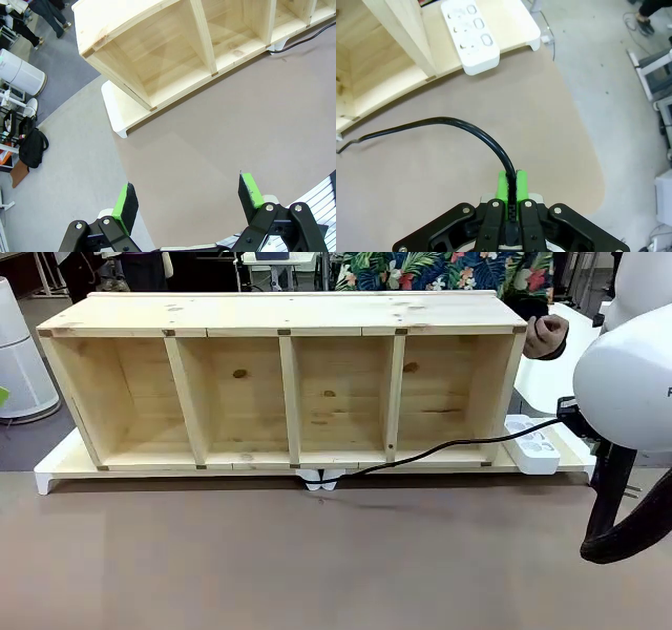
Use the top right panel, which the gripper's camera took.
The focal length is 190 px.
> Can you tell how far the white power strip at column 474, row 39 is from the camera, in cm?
It's about 31.4 cm away.
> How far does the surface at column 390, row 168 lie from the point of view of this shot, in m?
Roughly 0.372 m.
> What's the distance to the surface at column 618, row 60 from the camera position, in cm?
The surface at column 618, row 60 sits about 142.5 cm away.
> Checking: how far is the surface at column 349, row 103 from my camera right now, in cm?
The surface at column 349, row 103 sits about 29.4 cm away.
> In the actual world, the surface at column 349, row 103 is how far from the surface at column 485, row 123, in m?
Best guess: 0.296 m.
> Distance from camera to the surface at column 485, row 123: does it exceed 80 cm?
no
